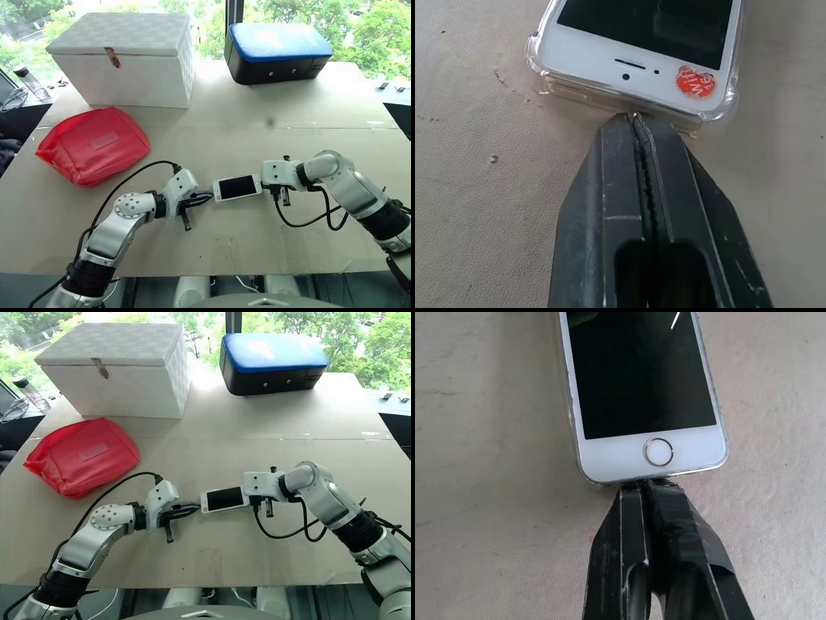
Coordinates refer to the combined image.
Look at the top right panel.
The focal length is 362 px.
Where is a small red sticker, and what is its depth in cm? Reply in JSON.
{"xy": [695, 81], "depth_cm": 10.2}
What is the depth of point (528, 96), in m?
0.106
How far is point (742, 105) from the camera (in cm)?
10.8
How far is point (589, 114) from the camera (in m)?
0.105
